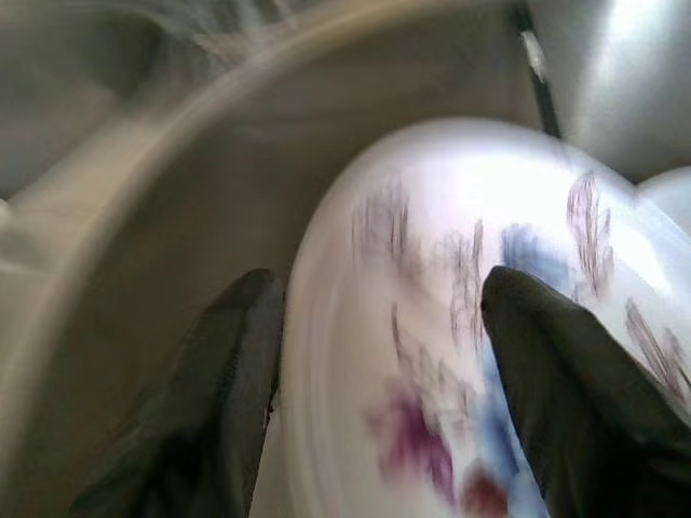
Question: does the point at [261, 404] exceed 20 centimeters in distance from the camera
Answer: No

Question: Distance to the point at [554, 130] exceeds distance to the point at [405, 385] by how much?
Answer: The point at [554, 130] is farther from the camera than the point at [405, 385] by 8.9 centimeters.

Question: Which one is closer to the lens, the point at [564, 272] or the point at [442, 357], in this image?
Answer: In this photo, of the point at [564, 272] and the point at [442, 357], the one closer to the camera is the point at [442, 357].

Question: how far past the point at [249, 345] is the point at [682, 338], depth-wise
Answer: Seen from the camera, the point at [682, 338] lies further off than the point at [249, 345] by about 10.7 centimeters.

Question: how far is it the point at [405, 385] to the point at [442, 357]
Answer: A string stretched from the point at [405, 385] to the point at [442, 357] would measure 1.8 centimeters.

